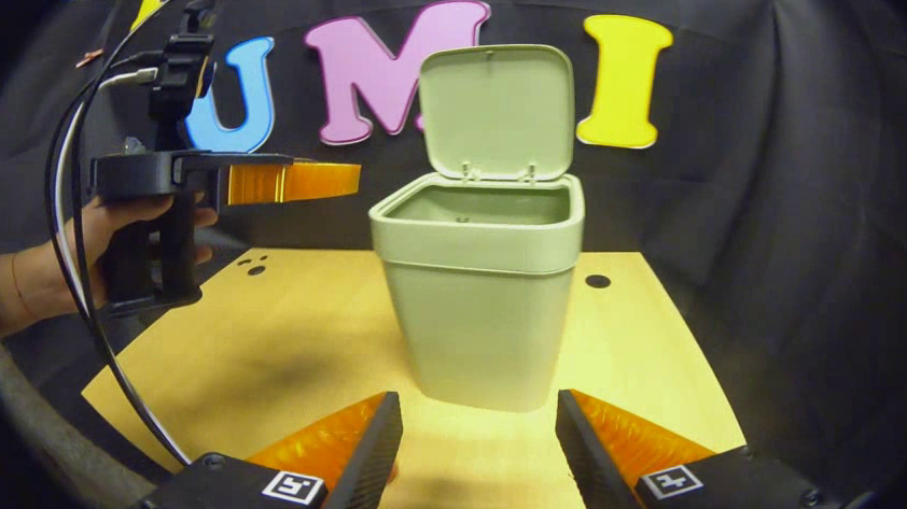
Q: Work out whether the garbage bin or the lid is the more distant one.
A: The lid
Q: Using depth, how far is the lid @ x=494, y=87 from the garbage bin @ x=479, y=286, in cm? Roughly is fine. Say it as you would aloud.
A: Twenty-seven centimetres
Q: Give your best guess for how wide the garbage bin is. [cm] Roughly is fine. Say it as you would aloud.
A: Eighteen centimetres
